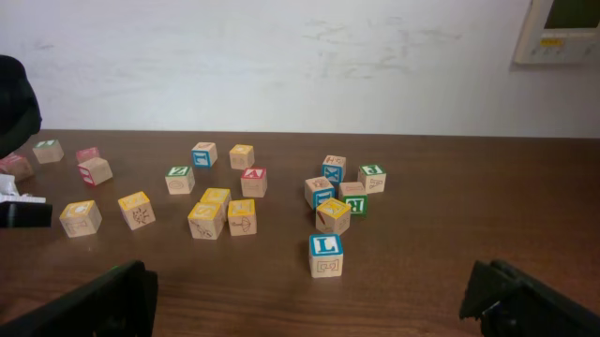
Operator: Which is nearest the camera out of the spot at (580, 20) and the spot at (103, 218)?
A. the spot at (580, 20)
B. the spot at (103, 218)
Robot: B.
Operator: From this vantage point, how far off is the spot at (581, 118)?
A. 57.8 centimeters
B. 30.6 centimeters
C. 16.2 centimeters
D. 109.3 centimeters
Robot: A.
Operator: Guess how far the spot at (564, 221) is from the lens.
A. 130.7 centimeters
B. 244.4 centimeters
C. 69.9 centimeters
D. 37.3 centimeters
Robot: D.
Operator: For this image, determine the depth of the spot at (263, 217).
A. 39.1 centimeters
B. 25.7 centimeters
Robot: A.
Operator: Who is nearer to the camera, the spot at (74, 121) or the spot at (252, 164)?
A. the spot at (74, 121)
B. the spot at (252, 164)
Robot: B.
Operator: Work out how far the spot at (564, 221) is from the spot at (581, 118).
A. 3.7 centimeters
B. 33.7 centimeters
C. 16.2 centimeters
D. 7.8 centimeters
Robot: B.
